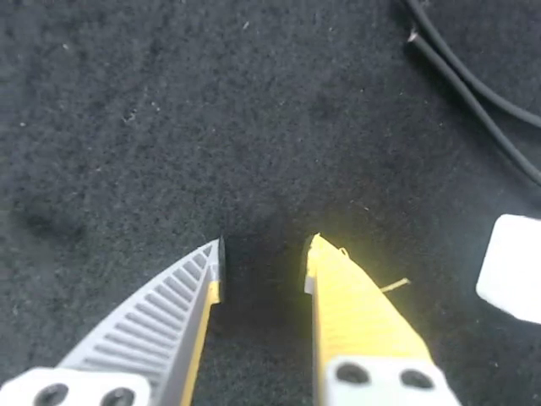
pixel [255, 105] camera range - 10 cm.
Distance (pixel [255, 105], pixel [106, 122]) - 4 cm.
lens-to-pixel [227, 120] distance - 10 cm.
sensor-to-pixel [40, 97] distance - 10 cm.
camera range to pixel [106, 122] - 10 cm.
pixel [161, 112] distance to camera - 10 cm.
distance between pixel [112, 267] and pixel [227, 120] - 5 cm.
